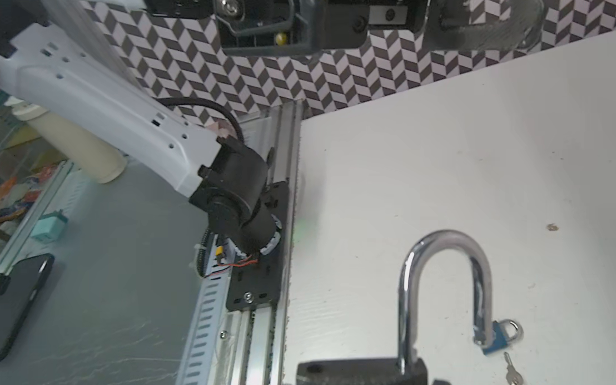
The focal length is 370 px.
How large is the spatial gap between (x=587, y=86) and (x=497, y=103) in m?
0.12

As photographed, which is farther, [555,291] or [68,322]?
[68,322]

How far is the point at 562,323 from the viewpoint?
329 mm

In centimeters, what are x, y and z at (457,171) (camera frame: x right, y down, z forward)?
(20.7, -2.6, 48.9)

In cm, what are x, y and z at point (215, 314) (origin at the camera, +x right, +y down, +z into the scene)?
(-11.4, 15.0, 49.5)

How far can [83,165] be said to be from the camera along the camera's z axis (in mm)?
779

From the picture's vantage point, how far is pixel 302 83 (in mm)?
734

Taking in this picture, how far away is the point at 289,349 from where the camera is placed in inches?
16.60

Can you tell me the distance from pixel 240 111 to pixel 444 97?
1.337 feet

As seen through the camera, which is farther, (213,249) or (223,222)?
(213,249)

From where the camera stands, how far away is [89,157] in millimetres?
771

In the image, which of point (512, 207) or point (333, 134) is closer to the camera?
point (512, 207)

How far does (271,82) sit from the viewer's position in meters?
0.74

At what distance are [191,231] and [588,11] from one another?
76.3 cm

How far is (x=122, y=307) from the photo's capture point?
0.57m

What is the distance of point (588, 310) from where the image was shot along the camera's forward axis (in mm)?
327

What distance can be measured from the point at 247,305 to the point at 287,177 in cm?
19.9
